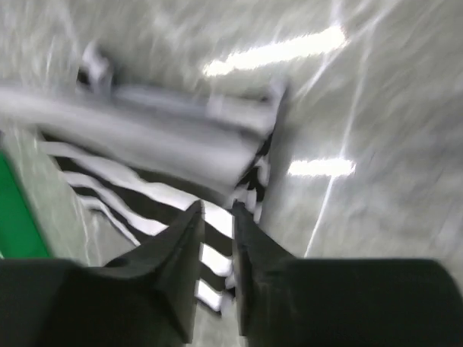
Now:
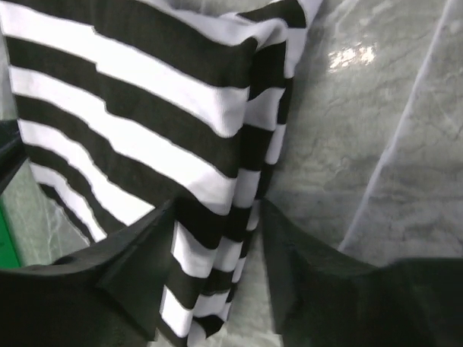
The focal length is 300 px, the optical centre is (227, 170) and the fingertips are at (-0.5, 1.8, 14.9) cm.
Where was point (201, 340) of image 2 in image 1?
[229, 307]
